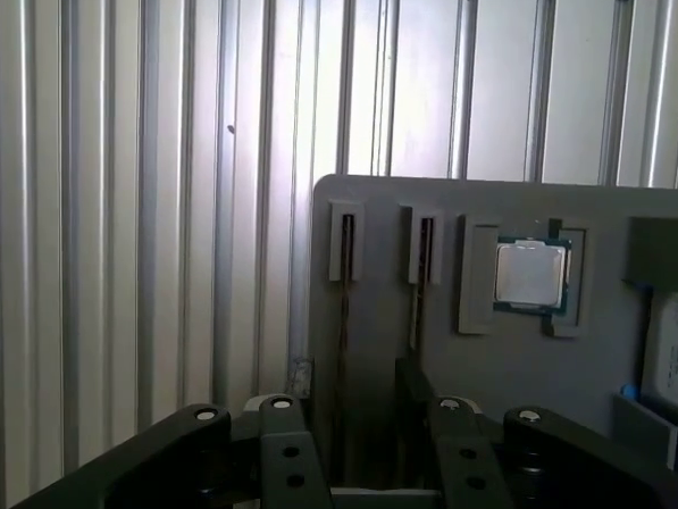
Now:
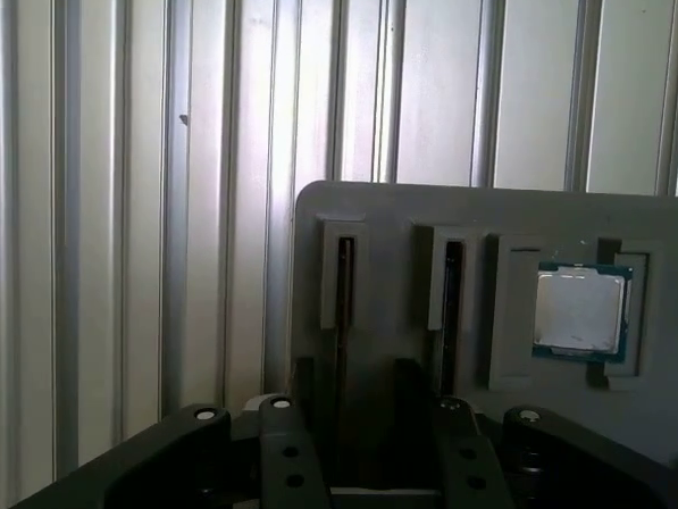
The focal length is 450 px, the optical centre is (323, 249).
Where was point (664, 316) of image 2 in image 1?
[602, 280]
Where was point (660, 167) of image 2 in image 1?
[602, 163]
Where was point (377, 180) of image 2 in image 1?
[375, 175]
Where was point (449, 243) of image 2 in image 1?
[423, 219]
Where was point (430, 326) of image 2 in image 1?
[410, 280]
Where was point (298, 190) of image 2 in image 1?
[314, 183]
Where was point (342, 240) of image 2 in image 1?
[345, 216]
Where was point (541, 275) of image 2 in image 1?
[501, 246]
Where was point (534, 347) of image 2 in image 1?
[495, 302]
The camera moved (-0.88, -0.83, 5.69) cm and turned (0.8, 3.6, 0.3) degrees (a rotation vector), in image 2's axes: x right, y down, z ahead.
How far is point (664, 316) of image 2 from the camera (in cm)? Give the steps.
Match in image 1: (602, 280)
Lens distortion: small
Corrected for the turn = (602, 280) rotated by (-0.8, -3.6, -0.3) degrees = (565, 284)
Shift in x = 565 - 664 = -99 px
Pixels from centre = 565 - 323 = 242 px
Depth = (focal length · move right - pixels from centre · move ahead) / shift = (450 · (-0.88) - 242 · 5.69) / (-99) = (-396 - 1376.98) / (-99) = -1772.98 / (-99) = 17.9 cm
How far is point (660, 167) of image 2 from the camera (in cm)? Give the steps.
Match in image 1: (602, 163)
Lens distortion: small
Corrected for the turn = (602, 163) rotated by (-0.8, -3.6, -0.3) degrees = (563, 171)
Shift in x = 563 - 660 = -97 px
Pixels from centre = 563 - 323 = 240 px
Depth = (focal length · move right - pixels from centre · move ahead) / shift = (450 · (-0.88) - 240 · 5.69) / (-97) = (-396 - 1365.6) / (-97) = -1761.6 / (-97) = 18.2 cm
